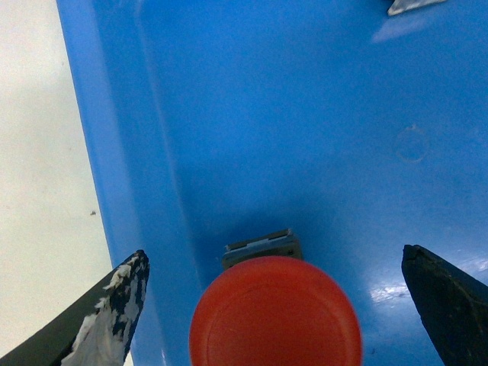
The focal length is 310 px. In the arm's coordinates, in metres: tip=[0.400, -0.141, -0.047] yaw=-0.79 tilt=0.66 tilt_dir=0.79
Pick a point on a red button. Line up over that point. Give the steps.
Red button: at (276, 313)
Where the gripper would land: (278, 260)
Error right in the image: about -0.002 m
Error up in the image: about -0.009 m
Image right, in the arm's axes = (cos(yaw), sin(yaw)) = (cos(-0.79), sin(-0.79)) = (0.704, -0.710)
Image up, in the arm's axes = (-sin(yaw), cos(yaw)) = (0.710, 0.704)
Move = error right * image right + error up * image up = -0.002 * (0.704, -0.710) + (-0.009) * (0.710, 0.704) = (-0.008, -0.005) m
Goal = tip + move = (0.400, -0.141) + (-0.008, -0.005) = (0.392, -0.146) m
Length of the move = sqrt((-0.008)^2 + (-0.005)^2) = 0.009 m
Lined up before the move (within 0.02 m)? 0.009 < 0.02, so yes
